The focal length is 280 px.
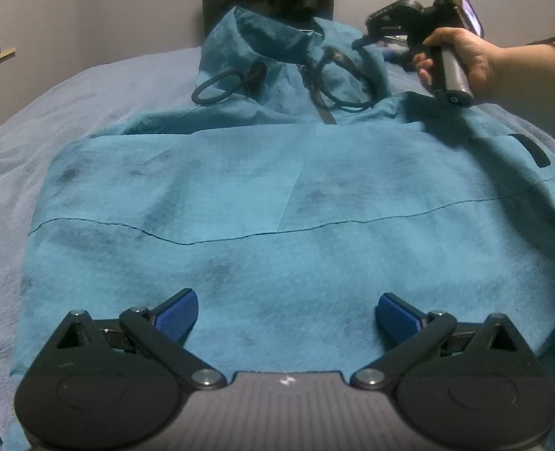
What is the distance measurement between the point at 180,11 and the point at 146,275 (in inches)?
78.98

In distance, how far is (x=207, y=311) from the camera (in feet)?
0.447

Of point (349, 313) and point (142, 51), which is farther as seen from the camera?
point (142, 51)

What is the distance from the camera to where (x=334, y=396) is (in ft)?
0.174

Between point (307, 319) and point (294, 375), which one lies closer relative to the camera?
point (294, 375)

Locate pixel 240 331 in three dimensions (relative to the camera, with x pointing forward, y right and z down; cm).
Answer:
(12.9, -1.8, 5.2)

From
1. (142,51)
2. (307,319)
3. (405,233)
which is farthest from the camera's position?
(142,51)

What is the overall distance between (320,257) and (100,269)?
13.3cm

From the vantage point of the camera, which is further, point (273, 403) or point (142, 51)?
point (142, 51)

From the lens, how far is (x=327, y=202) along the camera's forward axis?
0.188m

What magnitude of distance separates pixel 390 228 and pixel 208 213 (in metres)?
0.120

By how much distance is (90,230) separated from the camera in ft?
0.504

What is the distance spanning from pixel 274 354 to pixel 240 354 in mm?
16

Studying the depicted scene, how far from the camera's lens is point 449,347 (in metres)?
0.082

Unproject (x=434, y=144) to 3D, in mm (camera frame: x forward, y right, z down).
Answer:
(251, 165, -87)

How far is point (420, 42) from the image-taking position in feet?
0.821

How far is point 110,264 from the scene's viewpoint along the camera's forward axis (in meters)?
0.146

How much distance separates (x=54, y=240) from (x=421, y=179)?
285 mm

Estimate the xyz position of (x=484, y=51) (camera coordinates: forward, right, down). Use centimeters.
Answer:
(17.7, 20.4, -17.5)

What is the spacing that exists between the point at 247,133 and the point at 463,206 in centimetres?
19.7

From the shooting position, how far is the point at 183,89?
1.291 ft

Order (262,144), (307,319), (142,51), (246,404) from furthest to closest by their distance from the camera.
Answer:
(142,51) → (262,144) → (307,319) → (246,404)

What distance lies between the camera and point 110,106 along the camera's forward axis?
0.363 m
